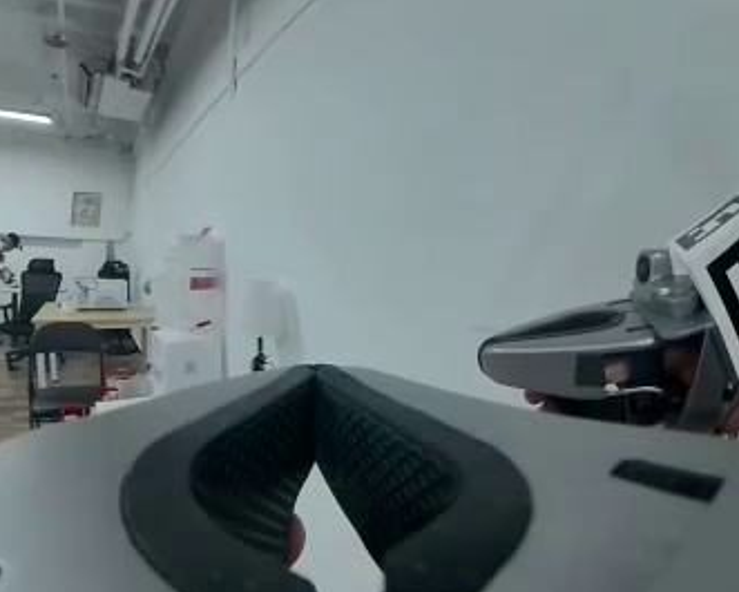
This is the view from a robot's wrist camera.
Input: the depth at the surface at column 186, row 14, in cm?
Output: About 193.8 centimetres from the camera.
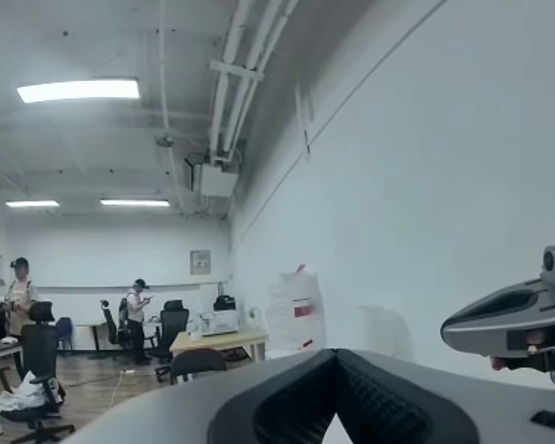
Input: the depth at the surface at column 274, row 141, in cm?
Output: About 229.2 centimetres from the camera.
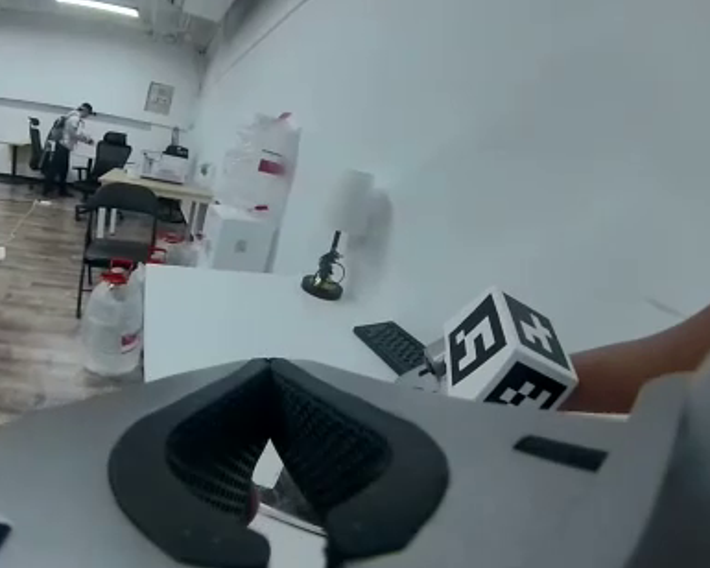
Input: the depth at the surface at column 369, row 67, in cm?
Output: About 81.7 centimetres from the camera.
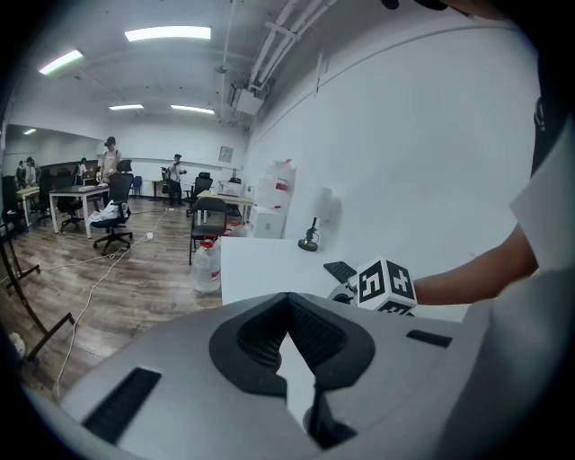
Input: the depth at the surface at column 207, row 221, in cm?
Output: About 304.9 centimetres from the camera.
